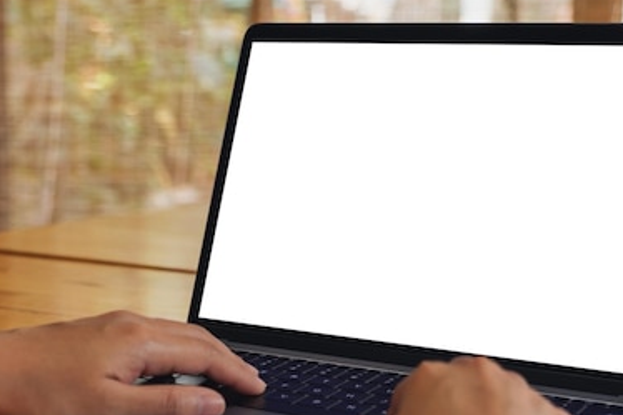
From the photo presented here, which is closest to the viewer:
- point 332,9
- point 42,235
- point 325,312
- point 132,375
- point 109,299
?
point 132,375

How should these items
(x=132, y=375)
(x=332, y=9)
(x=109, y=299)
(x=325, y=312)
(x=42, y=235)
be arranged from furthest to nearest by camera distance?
1. (x=332, y=9)
2. (x=42, y=235)
3. (x=109, y=299)
4. (x=325, y=312)
5. (x=132, y=375)

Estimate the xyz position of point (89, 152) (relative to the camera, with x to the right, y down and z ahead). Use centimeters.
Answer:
(-92, -23, 481)

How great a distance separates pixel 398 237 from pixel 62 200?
13.5 ft

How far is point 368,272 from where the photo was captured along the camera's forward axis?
2.98 ft

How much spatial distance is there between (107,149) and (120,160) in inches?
3.2

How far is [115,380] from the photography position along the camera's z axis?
718 millimetres

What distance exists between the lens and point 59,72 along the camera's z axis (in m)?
4.86

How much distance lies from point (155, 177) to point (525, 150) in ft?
12.7

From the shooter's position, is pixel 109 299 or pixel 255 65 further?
pixel 109 299

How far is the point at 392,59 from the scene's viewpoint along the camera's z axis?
0.95 metres

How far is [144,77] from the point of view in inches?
184

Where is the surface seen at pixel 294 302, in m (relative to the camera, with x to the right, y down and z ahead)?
(-0.01, 0.08, 0.93)

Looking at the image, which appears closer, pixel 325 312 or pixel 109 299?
pixel 325 312

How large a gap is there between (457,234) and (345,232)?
10cm

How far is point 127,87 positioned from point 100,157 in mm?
315

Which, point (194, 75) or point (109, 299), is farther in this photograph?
point (194, 75)

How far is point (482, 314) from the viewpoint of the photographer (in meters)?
0.85

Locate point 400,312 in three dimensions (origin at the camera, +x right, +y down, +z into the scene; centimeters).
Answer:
(7, 8, 88)

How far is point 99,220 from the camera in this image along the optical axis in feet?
6.01

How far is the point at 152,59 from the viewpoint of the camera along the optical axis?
466 cm

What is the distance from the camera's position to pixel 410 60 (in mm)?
942

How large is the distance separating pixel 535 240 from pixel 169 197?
388cm
